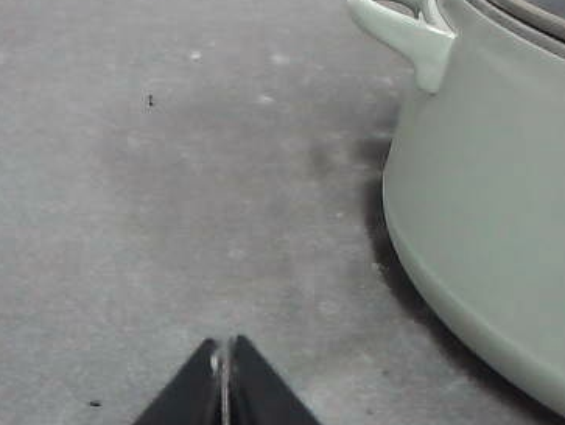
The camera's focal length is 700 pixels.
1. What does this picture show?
A pale grey-green pot-like container with a side handle sits on a grey surface, with dark gripper tips at the bottom edge.
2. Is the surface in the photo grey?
Yes, the surface is grey.
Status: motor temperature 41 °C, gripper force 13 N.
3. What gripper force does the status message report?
The reported gripper force is 13 N.
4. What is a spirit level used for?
A spirit level is used to check whether a surface is perfectly horizontal or vertical.
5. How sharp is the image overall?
Somewhat soft and grainy
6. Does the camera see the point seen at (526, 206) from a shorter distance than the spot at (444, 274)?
yes
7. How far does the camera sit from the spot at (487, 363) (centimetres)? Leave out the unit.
28.3
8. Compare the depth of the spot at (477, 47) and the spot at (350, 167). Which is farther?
spot at (350, 167)
